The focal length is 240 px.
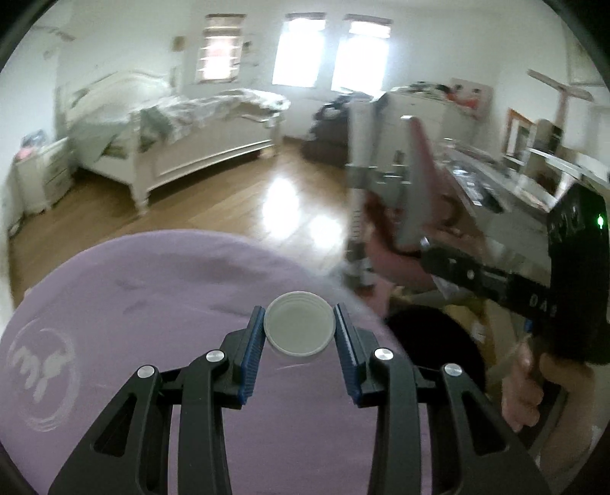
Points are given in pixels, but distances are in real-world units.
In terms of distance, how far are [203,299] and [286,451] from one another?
0.614ft

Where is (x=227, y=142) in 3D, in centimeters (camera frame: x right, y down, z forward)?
(-64.0, -100.5, 184.8)

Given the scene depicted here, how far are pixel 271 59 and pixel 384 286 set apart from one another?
3859 millimetres

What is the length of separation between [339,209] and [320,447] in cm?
175.0

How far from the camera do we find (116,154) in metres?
1.20

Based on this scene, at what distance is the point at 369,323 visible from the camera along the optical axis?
26.1 cm

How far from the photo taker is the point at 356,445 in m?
0.15

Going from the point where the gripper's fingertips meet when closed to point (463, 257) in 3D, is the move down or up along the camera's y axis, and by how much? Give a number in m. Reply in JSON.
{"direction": "up", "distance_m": 0.033}

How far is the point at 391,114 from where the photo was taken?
2125 mm

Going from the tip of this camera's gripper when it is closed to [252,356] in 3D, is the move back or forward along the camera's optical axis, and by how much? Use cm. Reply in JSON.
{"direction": "back", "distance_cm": 4.5}

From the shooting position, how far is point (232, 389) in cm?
6.5

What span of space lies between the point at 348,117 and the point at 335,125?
0.18 m

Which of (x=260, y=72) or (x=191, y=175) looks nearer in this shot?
(x=191, y=175)

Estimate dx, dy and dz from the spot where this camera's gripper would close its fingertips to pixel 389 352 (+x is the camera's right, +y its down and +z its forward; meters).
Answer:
(0.034, 0.002, -0.053)

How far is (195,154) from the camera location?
1.56 metres

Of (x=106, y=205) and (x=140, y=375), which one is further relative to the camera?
(x=106, y=205)

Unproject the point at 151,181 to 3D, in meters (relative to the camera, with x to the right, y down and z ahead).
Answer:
(-0.989, -0.497, 1.290)

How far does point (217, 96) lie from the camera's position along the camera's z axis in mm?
1501

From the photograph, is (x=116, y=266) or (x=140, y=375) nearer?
(x=140, y=375)

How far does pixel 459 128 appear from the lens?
1.64 meters

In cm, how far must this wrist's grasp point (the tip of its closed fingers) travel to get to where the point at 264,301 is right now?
14.3

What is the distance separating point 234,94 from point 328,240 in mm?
1617

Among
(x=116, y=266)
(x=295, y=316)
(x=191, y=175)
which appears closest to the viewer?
(x=295, y=316)

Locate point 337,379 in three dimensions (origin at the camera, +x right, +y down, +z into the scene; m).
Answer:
(0.036, 0.120, 0.203)

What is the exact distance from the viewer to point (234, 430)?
151mm

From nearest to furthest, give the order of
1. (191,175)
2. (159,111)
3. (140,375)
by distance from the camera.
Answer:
(140,375) < (159,111) < (191,175)

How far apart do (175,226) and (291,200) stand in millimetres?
880
